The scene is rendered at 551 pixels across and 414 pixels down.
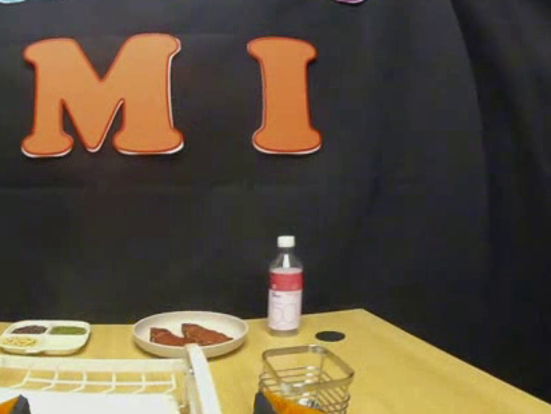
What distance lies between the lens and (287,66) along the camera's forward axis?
931 millimetres

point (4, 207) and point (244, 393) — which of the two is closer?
point (244, 393)

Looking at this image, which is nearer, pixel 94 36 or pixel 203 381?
pixel 203 381

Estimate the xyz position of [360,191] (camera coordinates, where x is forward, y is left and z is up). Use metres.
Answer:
(0.960, -0.192, 0.039)

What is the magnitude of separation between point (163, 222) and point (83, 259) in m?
0.191

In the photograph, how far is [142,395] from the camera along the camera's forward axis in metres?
0.456

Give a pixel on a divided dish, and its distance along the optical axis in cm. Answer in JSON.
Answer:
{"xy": [44, 335], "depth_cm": 62.9}

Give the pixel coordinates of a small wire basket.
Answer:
(307, 377)

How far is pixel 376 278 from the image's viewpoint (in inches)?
38.06

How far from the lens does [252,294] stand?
2.968ft

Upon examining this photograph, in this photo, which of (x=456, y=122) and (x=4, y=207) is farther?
(x=456, y=122)

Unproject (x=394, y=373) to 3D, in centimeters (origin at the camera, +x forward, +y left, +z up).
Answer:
(55.0, -17.8, -25.1)

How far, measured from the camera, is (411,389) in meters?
0.490

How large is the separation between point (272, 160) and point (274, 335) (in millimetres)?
407

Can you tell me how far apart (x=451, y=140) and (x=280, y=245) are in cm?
54.1

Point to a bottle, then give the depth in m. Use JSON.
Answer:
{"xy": [284, 286], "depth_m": 0.730}

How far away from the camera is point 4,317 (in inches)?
31.12

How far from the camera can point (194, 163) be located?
2.898ft

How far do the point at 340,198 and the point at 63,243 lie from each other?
0.602m

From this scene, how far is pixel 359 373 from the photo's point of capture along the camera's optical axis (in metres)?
0.554
